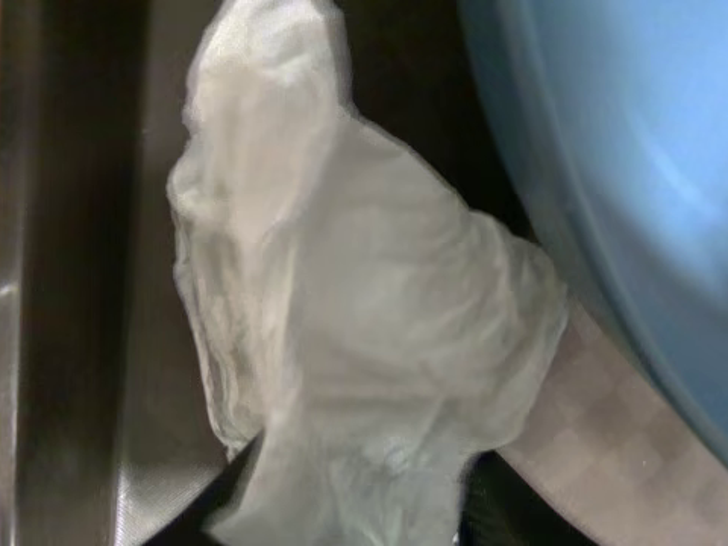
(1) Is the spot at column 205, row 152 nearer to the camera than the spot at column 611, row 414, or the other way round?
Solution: spot at column 205, row 152
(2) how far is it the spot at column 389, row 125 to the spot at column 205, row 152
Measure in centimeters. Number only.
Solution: 3.3
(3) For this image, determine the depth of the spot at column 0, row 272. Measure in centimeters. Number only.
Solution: 6.9
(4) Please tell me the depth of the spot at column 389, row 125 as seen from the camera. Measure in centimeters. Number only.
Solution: 9.0
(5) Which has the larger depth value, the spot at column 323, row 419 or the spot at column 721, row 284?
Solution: spot at column 721, row 284
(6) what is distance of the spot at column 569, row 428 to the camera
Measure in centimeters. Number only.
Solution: 10.8
